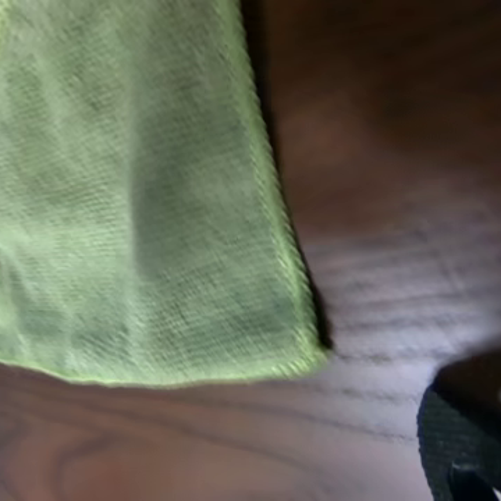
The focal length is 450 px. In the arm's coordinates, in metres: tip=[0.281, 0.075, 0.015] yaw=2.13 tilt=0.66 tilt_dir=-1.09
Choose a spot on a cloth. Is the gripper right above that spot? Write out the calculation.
Cloth: pixel (88, 251)
Spot straight below the gripper: (264, 355)
Gap right in the picture ≈ -0.069 m
Gap up in the picture ≈ 0.010 m
Picture right, in the arm's axes = (cos(yaw), sin(yaw)) = (cos(2.13), sin(2.13)) = (-0.531, 0.848)
Picture up, in the arm's axes = (-sin(yaw), cos(yaw)) = (-0.848, -0.531)
Move = gap right × picture right + gap up × picture up = -0.069 × (-0.531, 0.848) + 0.010 × (-0.848, -0.531) = (0.028, -0.064) m
Target = tip + move = (0.281, 0.075) + (0.028, -0.064) = (0.309, 0.011) m
Distance to move = √(0.028² + (-0.064)²) = 0.070 m
Lined up (within 0.02 m)? 0.070 ≥ 0.02, so no
